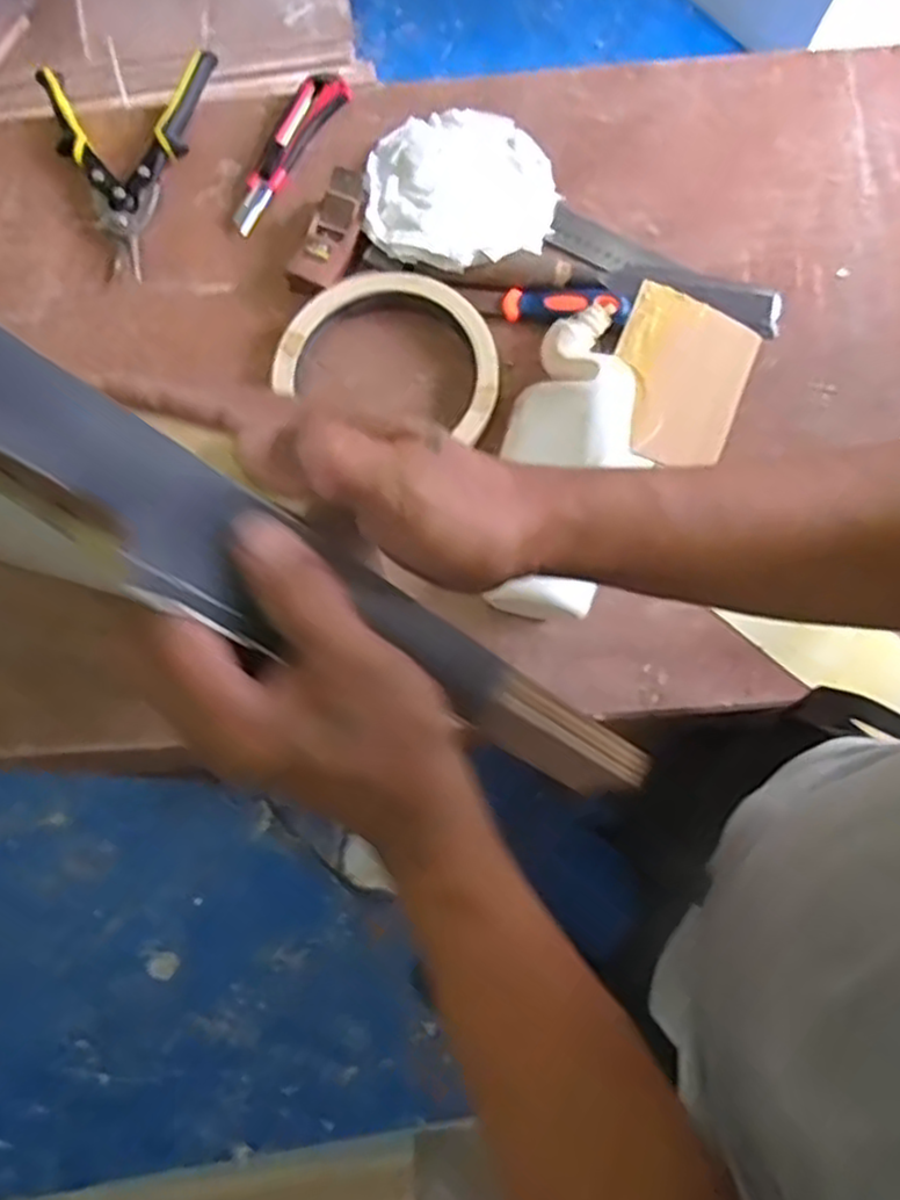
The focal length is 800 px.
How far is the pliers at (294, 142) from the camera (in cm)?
73.9
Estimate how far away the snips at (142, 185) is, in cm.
73.6
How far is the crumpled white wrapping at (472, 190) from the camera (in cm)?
70.6
